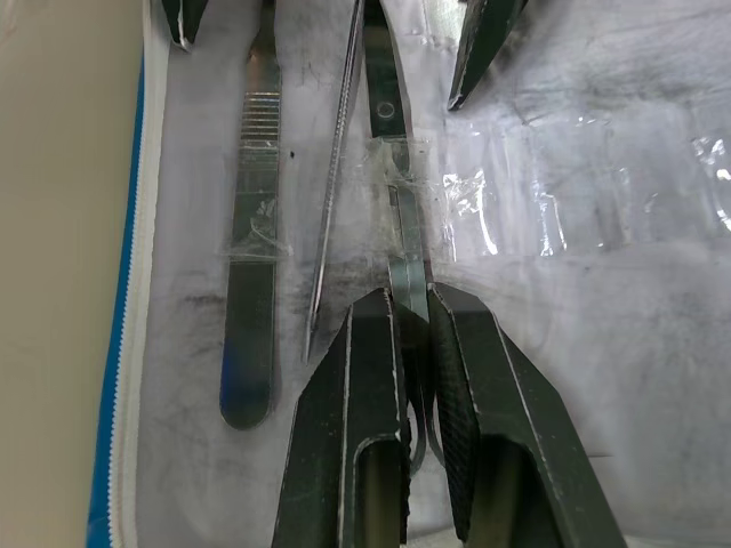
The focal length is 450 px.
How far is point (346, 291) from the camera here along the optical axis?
0.351ft

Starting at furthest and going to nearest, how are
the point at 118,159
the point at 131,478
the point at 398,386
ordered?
the point at 118,159, the point at 131,478, the point at 398,386

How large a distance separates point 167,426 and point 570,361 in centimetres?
9.1

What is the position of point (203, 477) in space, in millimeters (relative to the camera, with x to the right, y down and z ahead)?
(-35, 45, 96)

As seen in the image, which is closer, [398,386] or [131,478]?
[398,386]

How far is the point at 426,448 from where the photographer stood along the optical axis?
0.095 metres

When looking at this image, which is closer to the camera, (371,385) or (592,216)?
(371,385)

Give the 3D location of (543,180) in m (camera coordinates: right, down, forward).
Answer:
(0.043, -0.022, 0.109)

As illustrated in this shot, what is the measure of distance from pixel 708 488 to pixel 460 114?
100 mm

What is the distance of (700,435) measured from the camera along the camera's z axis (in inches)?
3.62

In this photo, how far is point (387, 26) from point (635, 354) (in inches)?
4.16

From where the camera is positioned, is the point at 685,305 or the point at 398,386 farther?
the point at 685,305

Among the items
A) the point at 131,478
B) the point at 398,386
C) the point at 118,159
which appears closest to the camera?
the point at 398,386

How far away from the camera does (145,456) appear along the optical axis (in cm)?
9.7

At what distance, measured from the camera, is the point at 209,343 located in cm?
10.3

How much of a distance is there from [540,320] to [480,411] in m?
0.049

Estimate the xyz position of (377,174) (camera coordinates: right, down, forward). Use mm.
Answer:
(3, -25, 116)

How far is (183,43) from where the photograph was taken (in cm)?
11.8

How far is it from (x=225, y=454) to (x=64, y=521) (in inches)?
1.58

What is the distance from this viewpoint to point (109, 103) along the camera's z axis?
0.122 meters

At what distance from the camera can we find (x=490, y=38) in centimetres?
10.6

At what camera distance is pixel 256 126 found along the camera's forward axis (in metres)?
0.117

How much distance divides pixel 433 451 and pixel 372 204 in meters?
0.059
